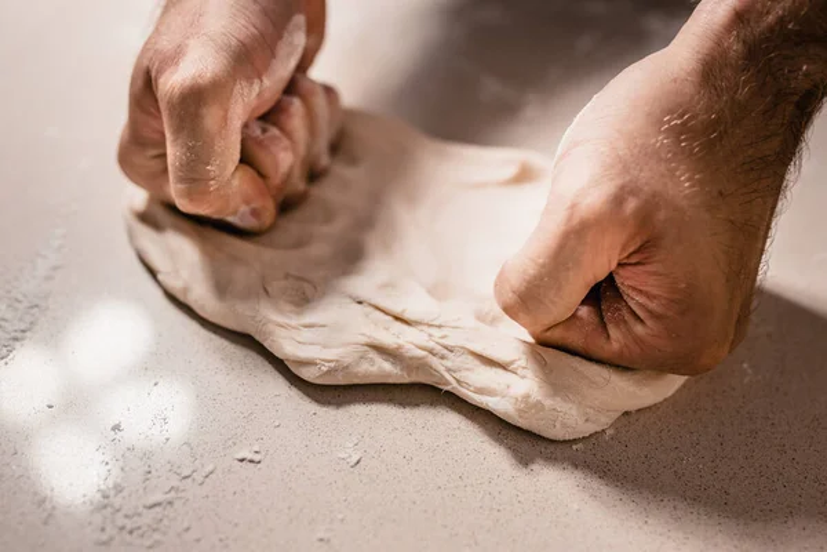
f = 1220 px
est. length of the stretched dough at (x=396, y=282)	270 mm
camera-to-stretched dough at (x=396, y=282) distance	567 mm
